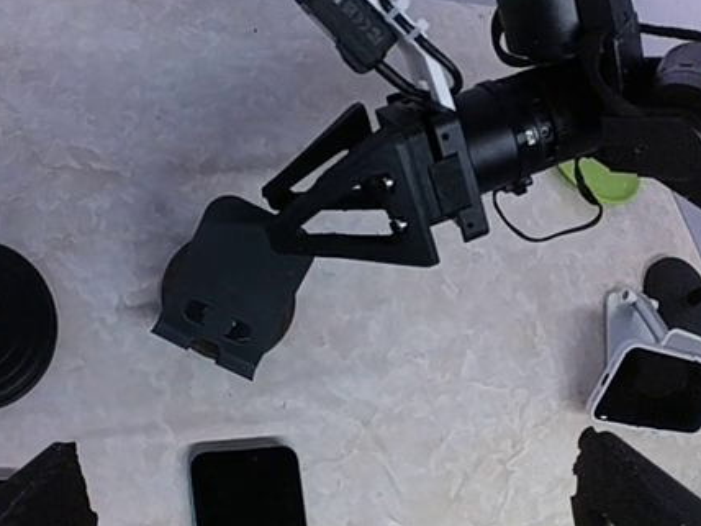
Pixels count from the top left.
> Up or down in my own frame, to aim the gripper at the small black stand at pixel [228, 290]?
Down.
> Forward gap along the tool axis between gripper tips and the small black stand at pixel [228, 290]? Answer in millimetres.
About 214 millimetres.
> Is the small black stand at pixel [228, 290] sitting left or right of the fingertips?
Left.
